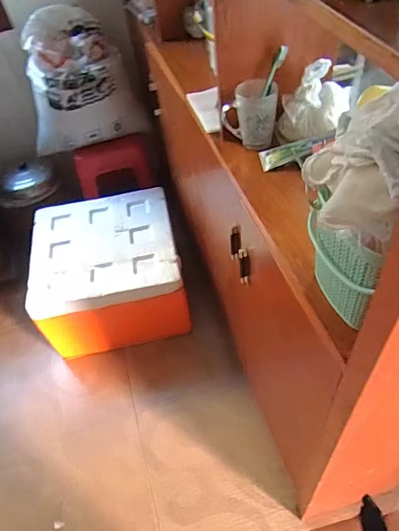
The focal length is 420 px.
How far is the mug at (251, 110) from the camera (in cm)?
88.4
